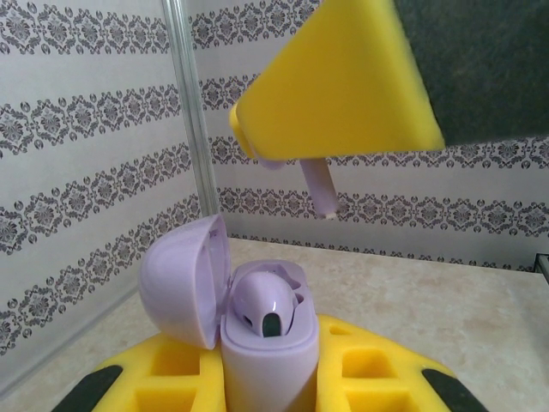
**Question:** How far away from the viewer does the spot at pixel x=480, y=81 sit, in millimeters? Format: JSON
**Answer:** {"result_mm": 59}

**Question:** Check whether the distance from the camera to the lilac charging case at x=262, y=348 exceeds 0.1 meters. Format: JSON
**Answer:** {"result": false}

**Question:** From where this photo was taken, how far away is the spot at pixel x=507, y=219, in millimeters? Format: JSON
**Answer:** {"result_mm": 631}

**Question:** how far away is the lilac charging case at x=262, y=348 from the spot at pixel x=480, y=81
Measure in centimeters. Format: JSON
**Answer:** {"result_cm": 6.1}

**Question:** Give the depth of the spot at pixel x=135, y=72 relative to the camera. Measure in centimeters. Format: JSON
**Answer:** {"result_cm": 67.3}

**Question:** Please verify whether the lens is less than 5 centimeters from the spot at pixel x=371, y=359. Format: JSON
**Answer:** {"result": false}

